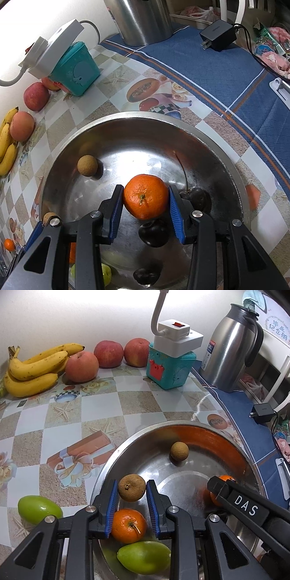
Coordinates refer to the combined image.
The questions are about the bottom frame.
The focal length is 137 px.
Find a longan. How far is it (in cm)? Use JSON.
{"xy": [132, 487], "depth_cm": 10.8}
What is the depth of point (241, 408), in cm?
26.5
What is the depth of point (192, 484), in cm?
16.2
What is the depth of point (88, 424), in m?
0.196
